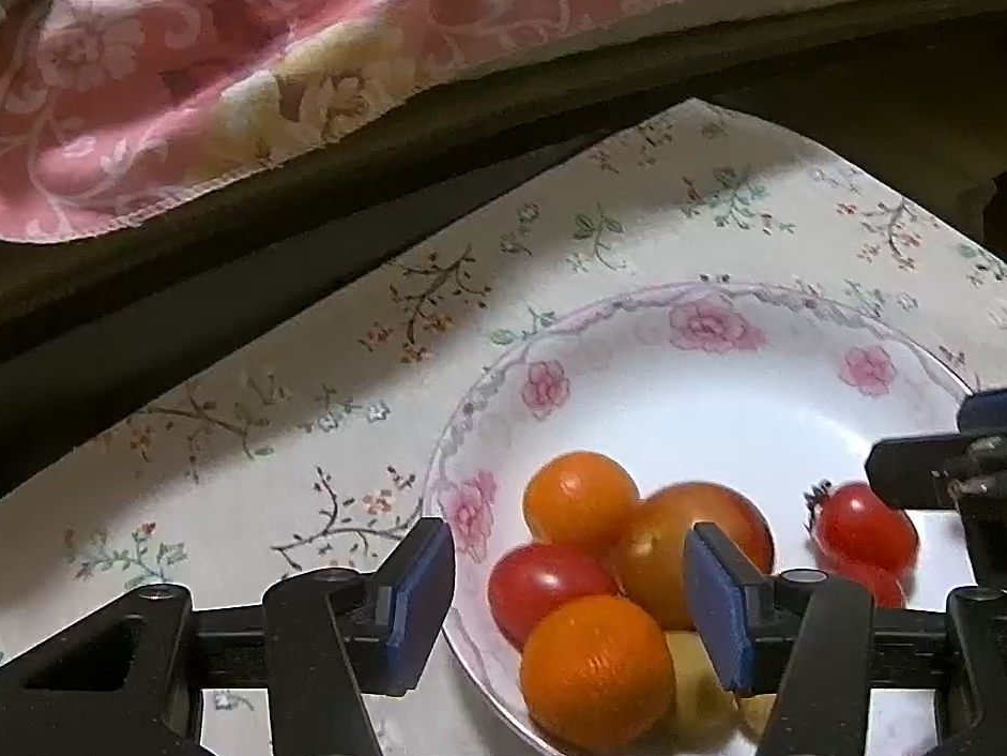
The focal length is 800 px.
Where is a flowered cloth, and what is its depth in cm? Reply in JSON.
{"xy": [318, 447], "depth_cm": 28.3}
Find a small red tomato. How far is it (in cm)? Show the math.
Position in the image: (549, 590)
Edge pixels: (490, 614), (591, 558)
Apparent span = √((591 − 490)² + (614 − 558)²) = 115 px
Actual span ≈ 3.1 cm
Depth = focal length × actual span / apparent span = 800 × 3.1 / 115 = 21.6 cm
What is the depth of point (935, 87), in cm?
50.0
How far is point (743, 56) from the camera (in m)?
0.394
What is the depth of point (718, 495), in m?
0.213
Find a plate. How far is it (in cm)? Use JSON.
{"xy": [715, 318], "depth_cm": 28.7}
